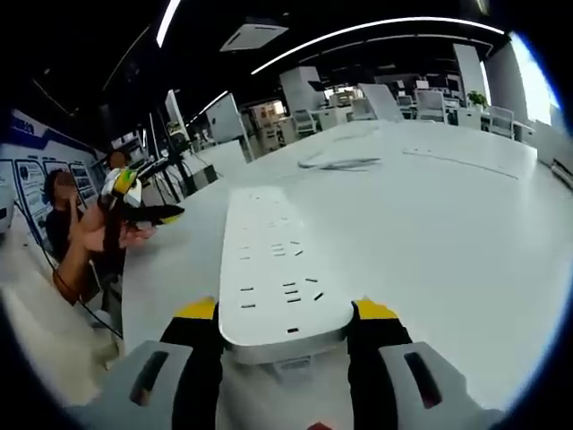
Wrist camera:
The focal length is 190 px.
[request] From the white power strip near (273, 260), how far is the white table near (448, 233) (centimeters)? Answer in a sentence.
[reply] The white power strip near (273, 260) and the white table near (448, 233) sit about 17 centimeters from each other.
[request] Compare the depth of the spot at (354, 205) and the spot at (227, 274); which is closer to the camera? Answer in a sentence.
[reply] Out of the spot at (354, 205) and the spot at (227, 274), closest to the camera is the spot at (227, 274).
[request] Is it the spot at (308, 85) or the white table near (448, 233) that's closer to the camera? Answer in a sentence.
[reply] Between the spot at (308, 85) and the white table near (448, 233), the lens is nearest to the white table near (448, 233).
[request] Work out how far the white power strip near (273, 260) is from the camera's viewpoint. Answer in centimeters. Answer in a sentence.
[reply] The white power strip near (273, 260) is at a depth of 12 centimeters.
